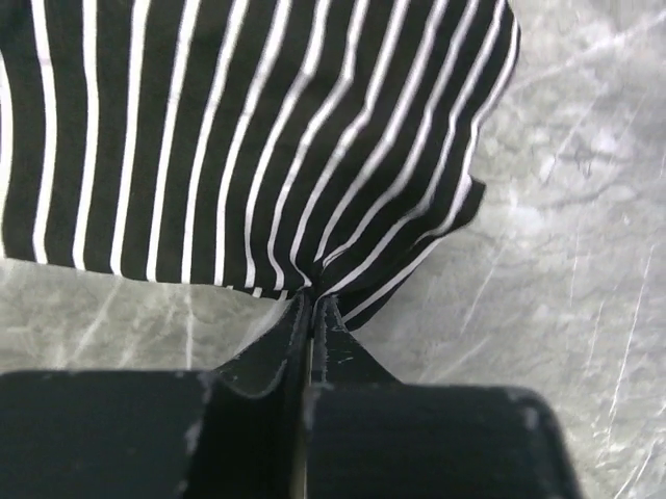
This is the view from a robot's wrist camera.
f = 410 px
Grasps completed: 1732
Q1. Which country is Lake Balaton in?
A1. Hungary

Q2. Camera distance of point column 93, row 84?
A2. It's roughly 0.121 m from the lens.

Q3. Depth-wise, which is further back, point column 609, row 397 or the fabric at column 251, row 146?
A3. The farther one is point column 609, row 397.

Q4. Camera distance of point column 503, row 119?
A4. Looks like 0.157 m.

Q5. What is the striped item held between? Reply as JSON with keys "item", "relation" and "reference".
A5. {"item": "striped cloth", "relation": "between", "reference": "gripper jaws"}

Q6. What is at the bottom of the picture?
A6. Dark gripper jaws

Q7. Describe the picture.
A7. A dark gripper pinches the edge of a black and white striped cloth above a grey, marbled surface.

Q8. depth of point column 416, row 366
A8. 0.173 m.

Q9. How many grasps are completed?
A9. 1732 grasps are completed.

